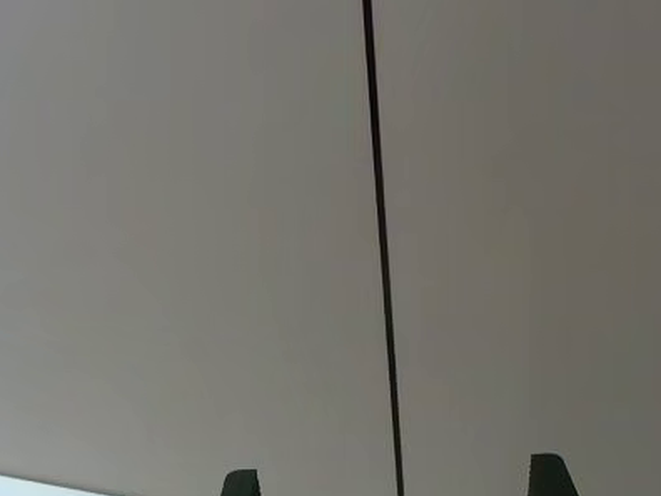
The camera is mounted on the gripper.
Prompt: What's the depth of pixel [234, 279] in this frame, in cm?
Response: Around 39.4 centimeters.

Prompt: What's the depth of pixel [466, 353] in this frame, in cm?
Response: That's 36.0 centimeters.

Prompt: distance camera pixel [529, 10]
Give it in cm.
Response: 27.2 centimeters from the camera.

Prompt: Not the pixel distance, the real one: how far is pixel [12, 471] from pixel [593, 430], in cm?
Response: It comes to 47.2 centimeters.

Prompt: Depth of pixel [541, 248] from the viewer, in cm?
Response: It's 31.6 centimeters away.

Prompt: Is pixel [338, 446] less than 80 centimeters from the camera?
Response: Yes

